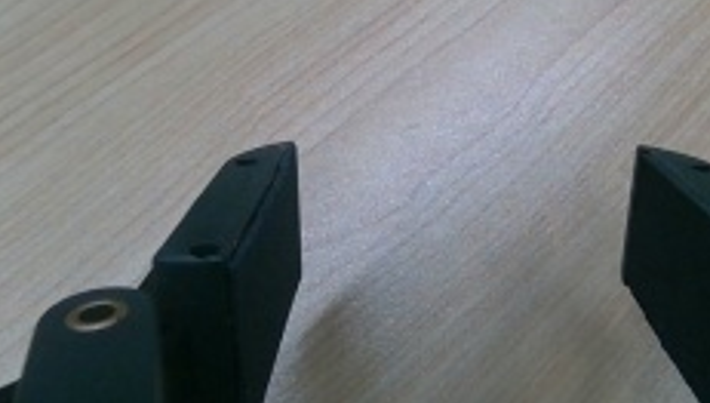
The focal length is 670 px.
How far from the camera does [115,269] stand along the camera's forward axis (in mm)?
127

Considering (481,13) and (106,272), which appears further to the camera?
(481,13)

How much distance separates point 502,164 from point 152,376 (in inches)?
3.42

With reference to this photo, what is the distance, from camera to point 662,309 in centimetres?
8.8

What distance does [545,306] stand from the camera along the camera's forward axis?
115 millimetres

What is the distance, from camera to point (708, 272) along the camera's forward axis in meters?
0.076

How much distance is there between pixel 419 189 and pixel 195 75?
57 millimetres

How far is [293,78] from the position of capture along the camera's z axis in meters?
0.144

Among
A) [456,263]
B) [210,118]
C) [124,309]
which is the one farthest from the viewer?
[210,118]

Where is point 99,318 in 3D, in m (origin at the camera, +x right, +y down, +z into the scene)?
(-0.025, 0.011, 0.069)

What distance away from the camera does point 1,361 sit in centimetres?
12.1

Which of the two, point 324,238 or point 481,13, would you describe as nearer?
point 324,238

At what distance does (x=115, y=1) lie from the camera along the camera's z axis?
0.159 m

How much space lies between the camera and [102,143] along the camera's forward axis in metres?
0.140

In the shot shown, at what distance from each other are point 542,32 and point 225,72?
0.070 meters

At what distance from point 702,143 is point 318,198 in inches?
3.01

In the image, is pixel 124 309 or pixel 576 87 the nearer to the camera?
pixel 124 309

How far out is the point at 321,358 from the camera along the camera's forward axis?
11.5cm

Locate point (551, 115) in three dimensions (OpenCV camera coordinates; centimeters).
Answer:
(4.0, -1.8, 13.3)

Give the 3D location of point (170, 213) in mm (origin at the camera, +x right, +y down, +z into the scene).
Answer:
(-35, 2, 131)

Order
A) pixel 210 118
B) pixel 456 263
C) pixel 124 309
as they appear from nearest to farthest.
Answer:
1. pixel 124 309
2. pixel 456 263
3. pixel 210 118

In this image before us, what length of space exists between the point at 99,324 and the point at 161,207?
0.067 meters

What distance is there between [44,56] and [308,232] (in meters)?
0.077
